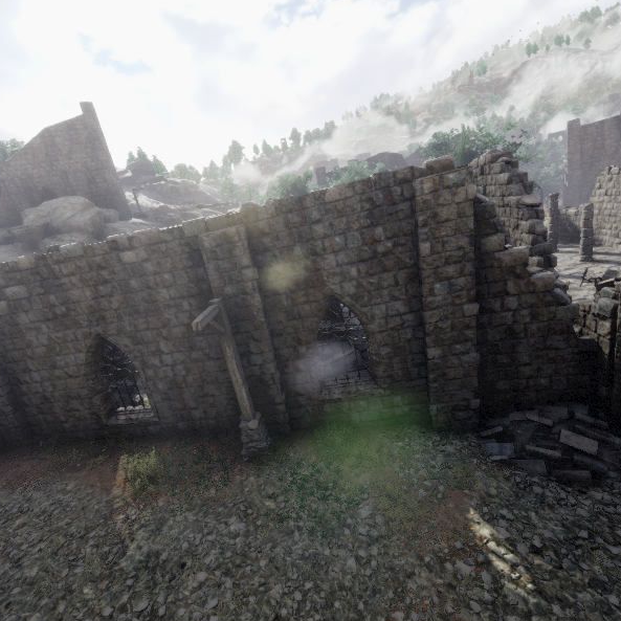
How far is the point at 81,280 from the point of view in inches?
389

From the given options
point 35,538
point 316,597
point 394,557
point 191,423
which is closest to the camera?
point 316,597

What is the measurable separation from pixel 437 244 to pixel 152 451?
975 centimetres

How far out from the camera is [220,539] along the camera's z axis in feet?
24.2

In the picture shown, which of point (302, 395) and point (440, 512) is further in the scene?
point (302, 395)

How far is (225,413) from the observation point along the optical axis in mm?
10894

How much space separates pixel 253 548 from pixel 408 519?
3385mm

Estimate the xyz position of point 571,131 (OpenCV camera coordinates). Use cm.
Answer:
(3295, -2266, 4349)

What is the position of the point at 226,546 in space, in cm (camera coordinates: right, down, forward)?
(-183, 513, 722)

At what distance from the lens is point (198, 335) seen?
1009cm

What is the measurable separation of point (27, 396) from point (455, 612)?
13.8 m

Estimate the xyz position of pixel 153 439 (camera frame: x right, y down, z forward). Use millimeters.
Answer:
(-5360, 4388, 11239)

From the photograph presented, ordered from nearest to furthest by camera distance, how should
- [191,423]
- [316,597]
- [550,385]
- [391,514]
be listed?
[316,597]
[391,514]
[550,385]
[191,423]

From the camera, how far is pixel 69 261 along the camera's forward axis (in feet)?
31.9

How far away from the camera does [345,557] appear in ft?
22.0

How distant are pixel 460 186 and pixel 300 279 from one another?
4466mm

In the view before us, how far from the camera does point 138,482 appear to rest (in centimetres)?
907

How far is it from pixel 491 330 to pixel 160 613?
9686 mm

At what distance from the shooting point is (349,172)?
3913 centimetres

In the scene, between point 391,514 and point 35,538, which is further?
point 35,538

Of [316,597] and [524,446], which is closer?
[316,597]

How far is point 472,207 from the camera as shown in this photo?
7989 mm

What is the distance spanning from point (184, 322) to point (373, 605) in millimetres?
8007
